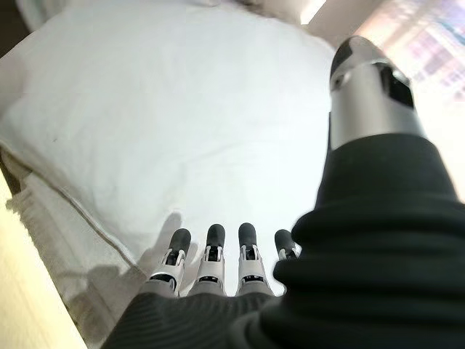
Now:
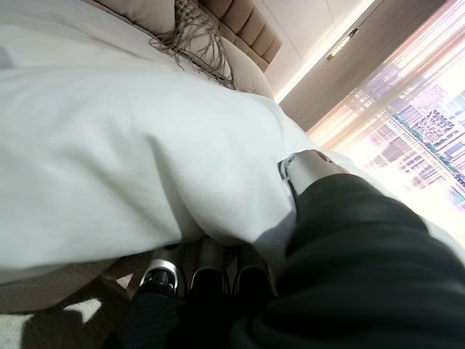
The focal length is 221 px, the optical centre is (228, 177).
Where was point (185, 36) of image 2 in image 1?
out of view
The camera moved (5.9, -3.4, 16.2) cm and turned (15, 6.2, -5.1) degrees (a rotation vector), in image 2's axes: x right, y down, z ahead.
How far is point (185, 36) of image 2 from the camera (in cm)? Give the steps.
Same point in image 1: out of view, so can't triangulate
Depth ≈ 97.7 cm
